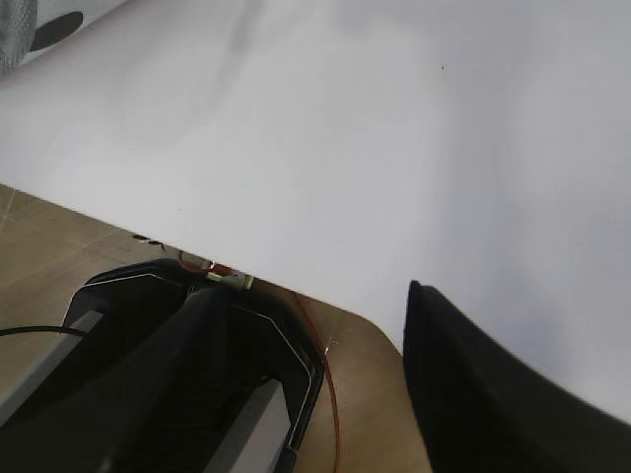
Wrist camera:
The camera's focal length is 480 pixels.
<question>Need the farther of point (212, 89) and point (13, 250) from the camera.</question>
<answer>point (13, 250)</answer>
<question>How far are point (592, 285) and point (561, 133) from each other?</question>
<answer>roughly 10.9 cm</answer>
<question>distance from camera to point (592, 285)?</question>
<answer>roughly 34.2 cm</answer>
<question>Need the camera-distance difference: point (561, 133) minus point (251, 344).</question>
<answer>roughly -72.3 cm</answer>
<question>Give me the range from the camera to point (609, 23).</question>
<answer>roughly 34.3 cm</answer>
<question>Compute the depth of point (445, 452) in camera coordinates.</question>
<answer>roughly 9.3 cm</answer>
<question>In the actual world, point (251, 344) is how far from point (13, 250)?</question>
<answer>roughly 65.9 cm</answer>
